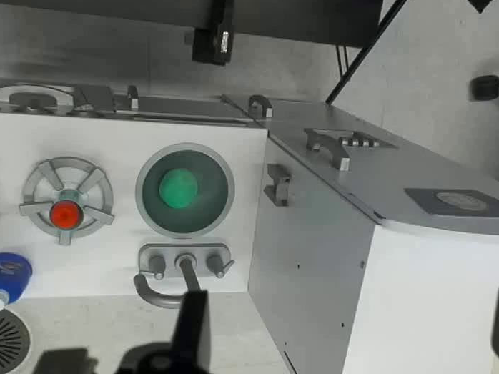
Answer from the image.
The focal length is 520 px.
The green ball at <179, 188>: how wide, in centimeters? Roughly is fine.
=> 6cm
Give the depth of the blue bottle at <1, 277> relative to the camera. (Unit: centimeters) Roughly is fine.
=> 80cm
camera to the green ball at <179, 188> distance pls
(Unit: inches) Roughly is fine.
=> 34in
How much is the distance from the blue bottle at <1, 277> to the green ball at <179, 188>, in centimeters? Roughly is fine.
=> 30cm
